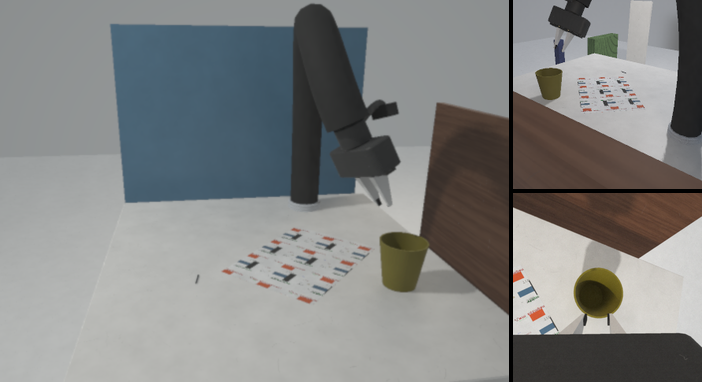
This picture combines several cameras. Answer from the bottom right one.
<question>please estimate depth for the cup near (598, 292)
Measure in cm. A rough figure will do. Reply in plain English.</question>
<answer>Depth: 32 cm.</answer>
